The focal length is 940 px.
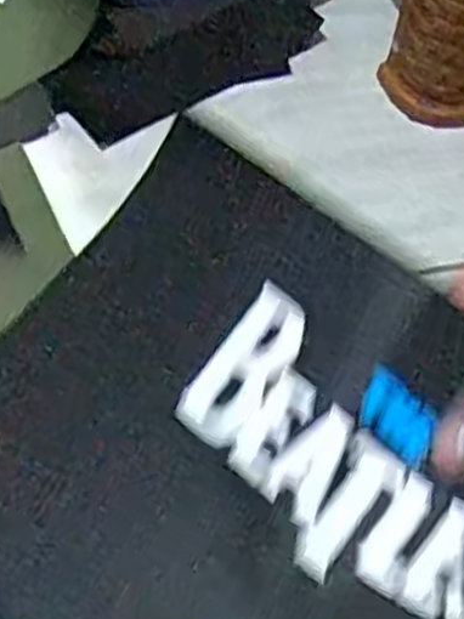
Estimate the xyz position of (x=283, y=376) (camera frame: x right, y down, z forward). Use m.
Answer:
(0.020, 0.026, 0.362)

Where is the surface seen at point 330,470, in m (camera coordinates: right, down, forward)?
(0.036, 0.058, 0.339)

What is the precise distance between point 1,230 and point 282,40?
0.847 feet

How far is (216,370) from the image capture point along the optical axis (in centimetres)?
37.4

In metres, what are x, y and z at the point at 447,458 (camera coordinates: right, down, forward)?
(0.079, 0.054, 0.343)

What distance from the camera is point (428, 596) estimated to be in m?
0.315

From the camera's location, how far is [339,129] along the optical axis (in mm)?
682

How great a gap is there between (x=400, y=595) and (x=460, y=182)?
1.339 ft

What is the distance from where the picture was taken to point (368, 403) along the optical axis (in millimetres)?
348

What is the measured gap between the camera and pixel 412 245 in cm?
65.4

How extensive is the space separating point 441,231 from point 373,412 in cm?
33.2

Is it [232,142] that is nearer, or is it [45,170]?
[232,142]

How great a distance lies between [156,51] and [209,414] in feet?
1.386

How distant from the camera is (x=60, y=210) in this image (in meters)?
0.632

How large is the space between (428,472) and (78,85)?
446 millimetres

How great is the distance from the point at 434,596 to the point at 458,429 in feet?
0.199

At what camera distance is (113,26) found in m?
0.728

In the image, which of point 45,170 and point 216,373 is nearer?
point 216,373

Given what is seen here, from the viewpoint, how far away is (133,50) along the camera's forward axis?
0.718 meters

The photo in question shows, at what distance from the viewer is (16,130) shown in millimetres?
673
